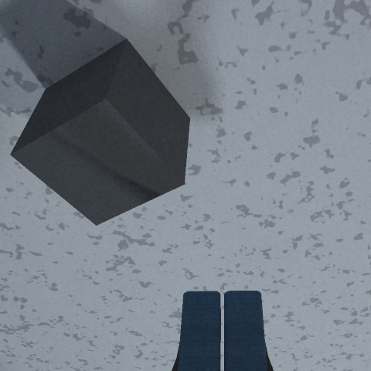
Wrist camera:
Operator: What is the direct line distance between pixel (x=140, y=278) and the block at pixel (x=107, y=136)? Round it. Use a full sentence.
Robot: The Euclidean distance from pixel (x=140, y=278) to the block at pixel (x=107, y=136) measures 10 cm.
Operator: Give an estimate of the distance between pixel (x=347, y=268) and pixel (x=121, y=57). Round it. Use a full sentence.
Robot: The estimated distance from pixel (x=121, y=57) to pixel (x=347, y=268) is 13 cm.
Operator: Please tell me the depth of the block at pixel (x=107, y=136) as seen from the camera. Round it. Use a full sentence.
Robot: The photo places the block at pixel (x=107, y=136) at a depth of 11 cm.
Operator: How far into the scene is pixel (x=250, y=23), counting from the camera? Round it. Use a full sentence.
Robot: From the lens, pixel (x=250, y=23) is about 12 cm away.
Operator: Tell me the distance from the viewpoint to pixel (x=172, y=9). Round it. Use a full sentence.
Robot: The photo places pixel (x=172, y=9) at a depth of 12 cm.
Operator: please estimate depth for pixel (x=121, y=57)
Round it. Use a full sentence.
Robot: Seen from the camera, pixel (x=121, y=57) lies at a depth of 12 cm.
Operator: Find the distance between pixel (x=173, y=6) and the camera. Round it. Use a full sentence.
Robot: In camera coordinates, pixel (x=173, y=6) has a depth of 12 cm.
